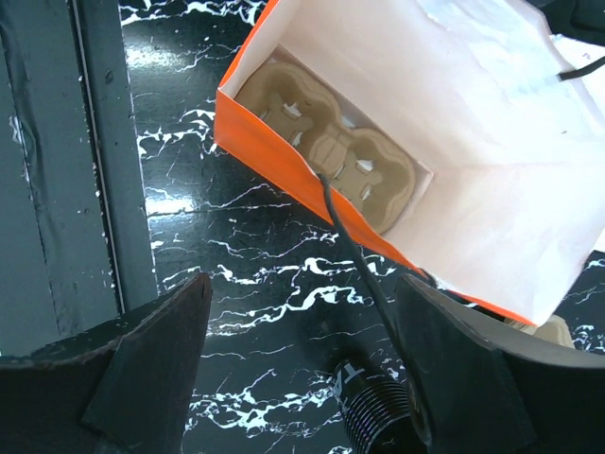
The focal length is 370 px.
sideways alignment to the brown cup carrier at pixel <371, 170>: Right by 7.8 centimetres
